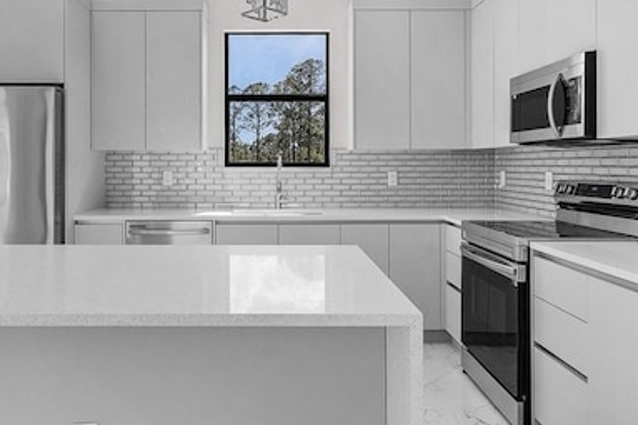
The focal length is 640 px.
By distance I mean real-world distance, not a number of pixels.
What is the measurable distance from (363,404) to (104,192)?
337 cm

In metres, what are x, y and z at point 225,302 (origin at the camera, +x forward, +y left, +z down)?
(1.60, 0.23, 0.22)

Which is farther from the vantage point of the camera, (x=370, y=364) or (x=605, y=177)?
(x=605, y=177)

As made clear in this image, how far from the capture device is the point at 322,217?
423 cm

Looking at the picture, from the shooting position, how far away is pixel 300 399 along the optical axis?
1.89 meters

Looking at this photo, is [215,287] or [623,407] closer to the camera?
[215,287]

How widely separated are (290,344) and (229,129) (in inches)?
124

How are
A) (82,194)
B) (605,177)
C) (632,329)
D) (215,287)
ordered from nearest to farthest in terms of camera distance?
(215,287), (632,329), (605,177), (82,194)

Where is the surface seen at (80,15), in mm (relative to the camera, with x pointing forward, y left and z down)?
(4134, 1611, -1327)

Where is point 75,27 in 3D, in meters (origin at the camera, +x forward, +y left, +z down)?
(4.04, 1.61, -1.22)

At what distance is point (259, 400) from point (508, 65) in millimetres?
2728

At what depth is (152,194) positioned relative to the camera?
188 inches

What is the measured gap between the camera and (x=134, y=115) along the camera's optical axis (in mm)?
4395

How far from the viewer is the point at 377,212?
4560 millimetres

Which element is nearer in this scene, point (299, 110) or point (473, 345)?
point (473, 345)

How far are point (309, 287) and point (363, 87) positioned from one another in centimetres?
297

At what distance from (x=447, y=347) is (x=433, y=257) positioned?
1.98ft

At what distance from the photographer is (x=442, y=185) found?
16.4 feet

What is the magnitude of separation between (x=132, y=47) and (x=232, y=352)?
3122 millimetres

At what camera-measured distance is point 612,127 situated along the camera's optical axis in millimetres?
2792

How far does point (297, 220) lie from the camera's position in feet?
13.7

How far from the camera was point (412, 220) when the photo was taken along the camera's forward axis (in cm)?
429

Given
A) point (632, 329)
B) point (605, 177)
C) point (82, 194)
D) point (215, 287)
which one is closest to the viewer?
point (215, 287)
